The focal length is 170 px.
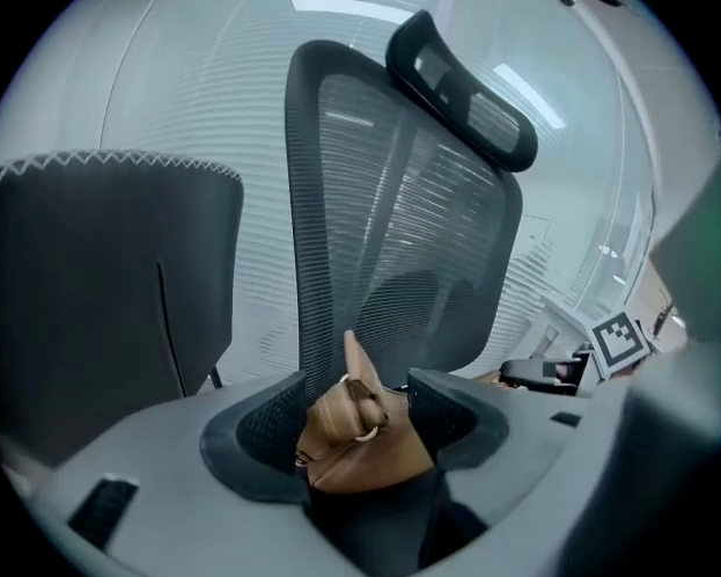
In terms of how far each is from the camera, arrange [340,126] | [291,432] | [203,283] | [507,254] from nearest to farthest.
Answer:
[291,432], [340,126], [203,283], [507,254]

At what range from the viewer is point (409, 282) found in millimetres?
228

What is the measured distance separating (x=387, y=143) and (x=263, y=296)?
0.313 m

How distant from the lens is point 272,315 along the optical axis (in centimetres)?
32.4

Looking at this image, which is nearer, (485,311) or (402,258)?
(402,258)

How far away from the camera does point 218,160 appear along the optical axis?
187mm

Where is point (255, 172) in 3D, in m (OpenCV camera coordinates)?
(-0.159, -0.175, 0.211)

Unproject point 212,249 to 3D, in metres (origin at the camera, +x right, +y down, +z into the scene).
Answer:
(-0.179, -0.046, 0.172)

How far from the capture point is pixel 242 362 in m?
0.359

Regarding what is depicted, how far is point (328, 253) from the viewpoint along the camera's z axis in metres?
0.177

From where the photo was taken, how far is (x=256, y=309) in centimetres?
31.2

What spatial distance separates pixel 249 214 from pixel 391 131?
235 mm

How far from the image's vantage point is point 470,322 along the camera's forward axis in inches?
12.89

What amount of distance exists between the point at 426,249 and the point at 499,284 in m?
0.264

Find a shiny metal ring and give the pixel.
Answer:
(365, 432)

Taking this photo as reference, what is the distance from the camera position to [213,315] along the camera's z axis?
224 mm

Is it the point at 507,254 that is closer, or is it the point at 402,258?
the point at 402,258

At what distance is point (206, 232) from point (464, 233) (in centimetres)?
36.9

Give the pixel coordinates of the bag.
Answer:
(368, 455)
